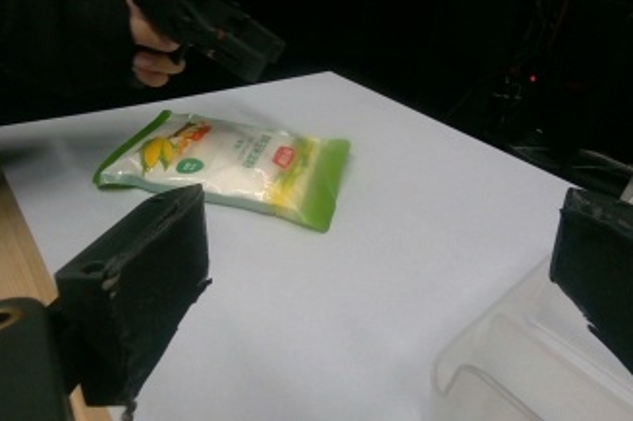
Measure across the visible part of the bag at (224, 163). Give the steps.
Physical size ≈ 22.0 cm
Edge pixels: (126, 143), (338, 187)
Size in the image = √((338 - 126)² + (187 - 143)²) = 217 px
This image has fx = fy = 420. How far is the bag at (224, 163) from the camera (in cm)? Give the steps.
Depth = focal length × physical size / size in the image = 420 × 22.0 / 217 = 42.6 cm
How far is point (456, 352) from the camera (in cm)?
22.4
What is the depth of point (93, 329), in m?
0.062
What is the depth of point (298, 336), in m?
0.279
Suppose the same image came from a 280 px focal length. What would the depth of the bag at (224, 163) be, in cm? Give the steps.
Depth = focal length × physical size / size in the image = 280 × 22.0 / 217 = 28.4 cm
